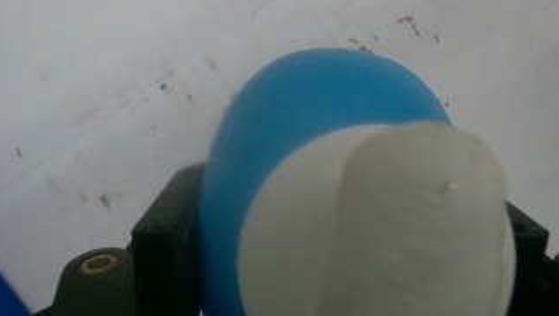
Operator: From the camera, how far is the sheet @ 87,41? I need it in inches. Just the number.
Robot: 8.9
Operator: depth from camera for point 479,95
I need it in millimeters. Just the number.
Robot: 232
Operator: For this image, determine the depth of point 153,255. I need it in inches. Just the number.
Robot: 2.8
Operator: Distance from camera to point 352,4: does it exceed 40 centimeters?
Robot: no
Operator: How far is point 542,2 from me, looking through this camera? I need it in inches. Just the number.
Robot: 9.2
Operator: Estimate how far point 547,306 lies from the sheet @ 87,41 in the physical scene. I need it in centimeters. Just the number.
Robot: 24.6
